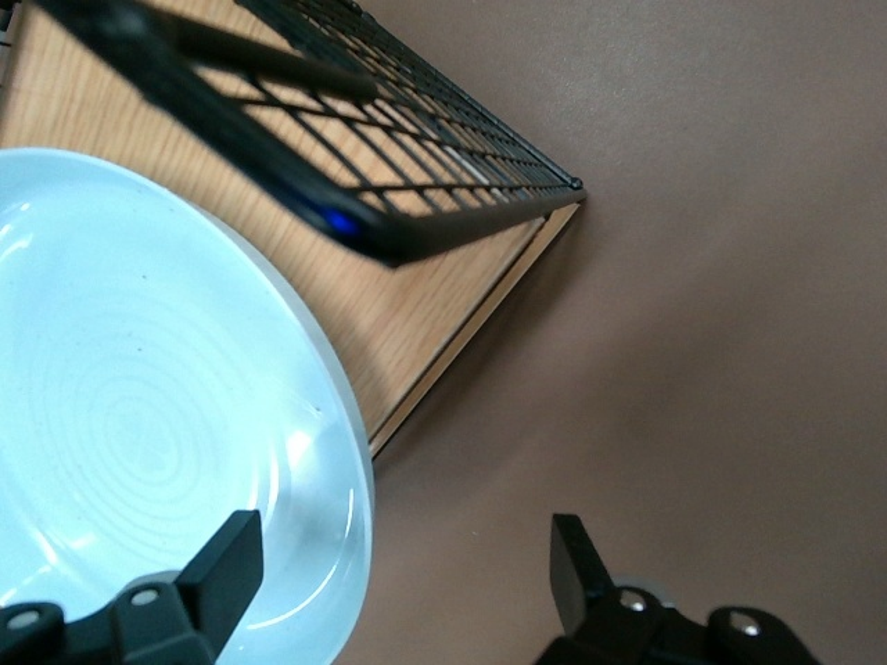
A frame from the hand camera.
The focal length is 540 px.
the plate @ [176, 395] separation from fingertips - 9 centimetres
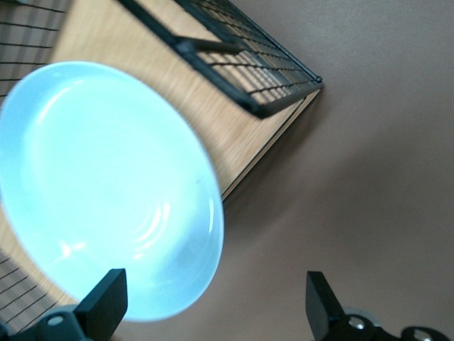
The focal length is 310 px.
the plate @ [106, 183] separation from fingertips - 11 centimetres
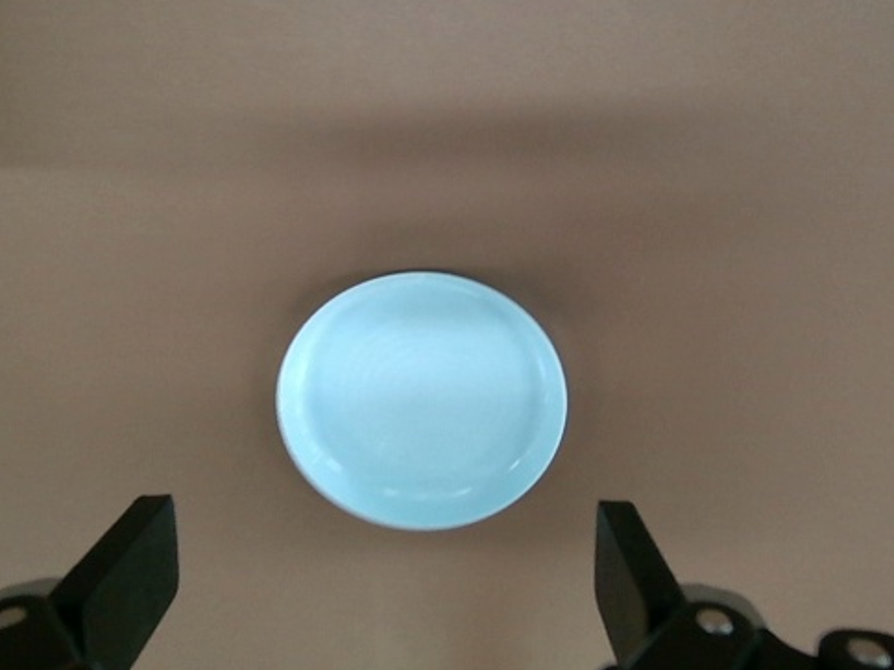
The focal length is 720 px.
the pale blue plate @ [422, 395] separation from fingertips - 31 centimetres
